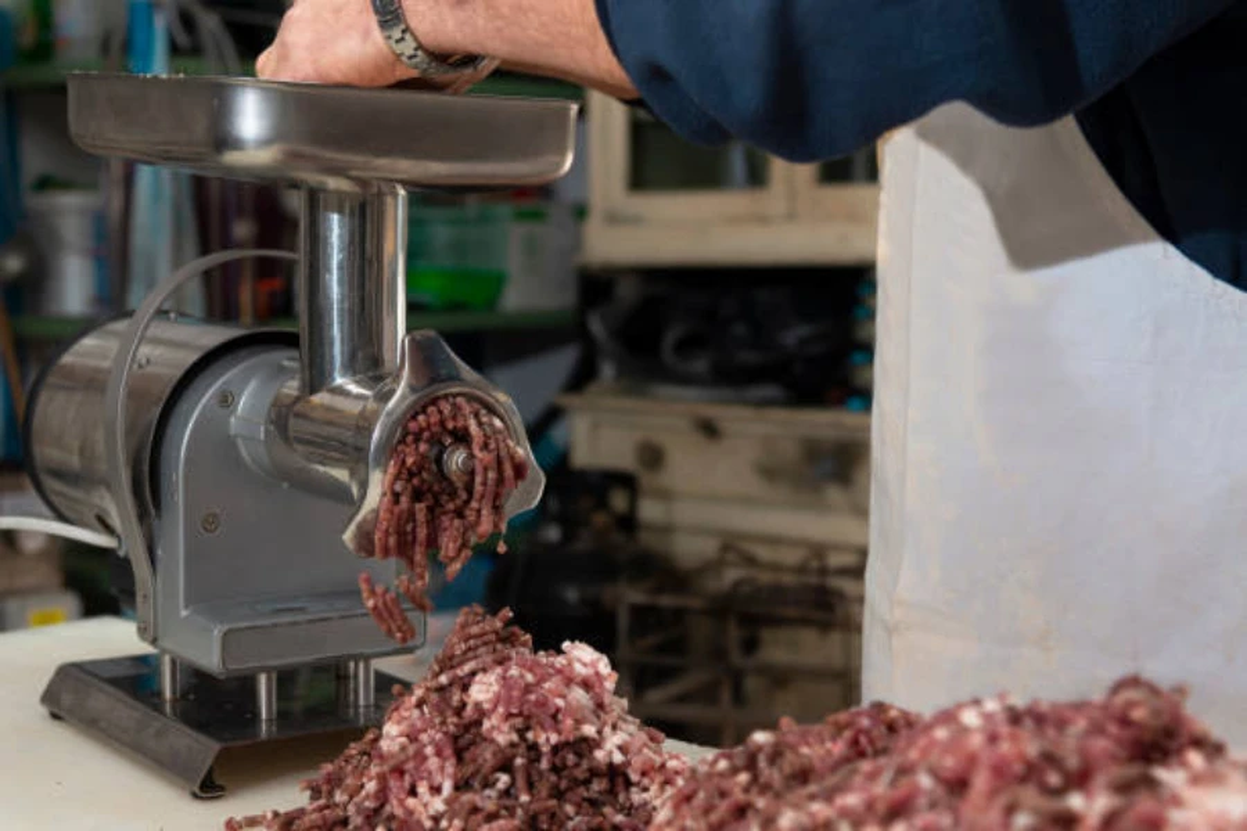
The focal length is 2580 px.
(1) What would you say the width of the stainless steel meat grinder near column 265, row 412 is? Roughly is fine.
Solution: 0.3m
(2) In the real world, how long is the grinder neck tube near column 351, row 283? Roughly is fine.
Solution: 0.1m
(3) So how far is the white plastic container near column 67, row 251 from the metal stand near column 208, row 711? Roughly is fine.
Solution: 1.7m
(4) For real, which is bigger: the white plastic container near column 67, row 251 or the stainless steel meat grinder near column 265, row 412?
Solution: the stainless steel meat grinder
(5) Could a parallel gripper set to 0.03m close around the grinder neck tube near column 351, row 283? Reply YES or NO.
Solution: NO
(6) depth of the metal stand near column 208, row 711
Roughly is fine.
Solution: 1.7m
